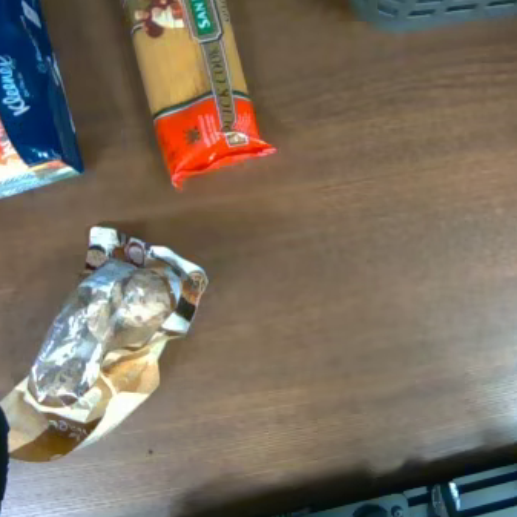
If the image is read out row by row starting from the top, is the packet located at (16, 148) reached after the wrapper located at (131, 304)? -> no
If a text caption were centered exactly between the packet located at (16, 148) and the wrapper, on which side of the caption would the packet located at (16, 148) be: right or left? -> left
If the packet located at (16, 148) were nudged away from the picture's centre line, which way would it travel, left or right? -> left
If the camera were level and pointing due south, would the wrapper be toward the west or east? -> east
